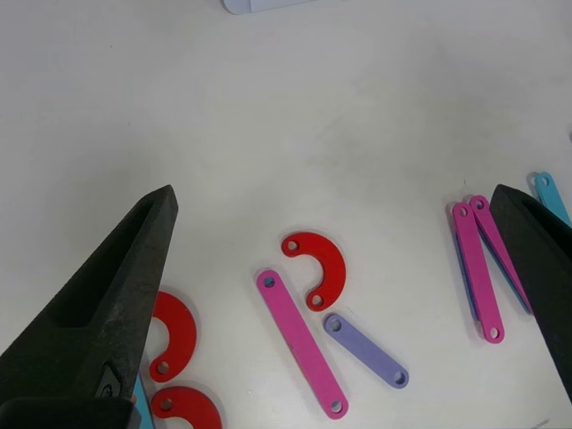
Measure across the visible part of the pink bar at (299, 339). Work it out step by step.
Physical size ≈ 13.2 cm
Opposite edges: (263, 272), (341, 416)
Size in the image = sqrt((341 - 263)^2 + (416 - 272)^2) = 164 px
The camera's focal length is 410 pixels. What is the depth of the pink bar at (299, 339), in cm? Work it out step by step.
Distance from the camera = focal length * physical size / size in the image = 410 * 13.2 / 164 = 33.0 cm
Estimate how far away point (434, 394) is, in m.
0.349
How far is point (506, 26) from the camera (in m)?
0.457
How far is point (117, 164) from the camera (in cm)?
33.9
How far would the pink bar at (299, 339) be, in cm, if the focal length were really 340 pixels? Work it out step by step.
Distance from the camera = focal length * physical size / size in the image = 340 * 13.2 / 164 = 27.4 cm
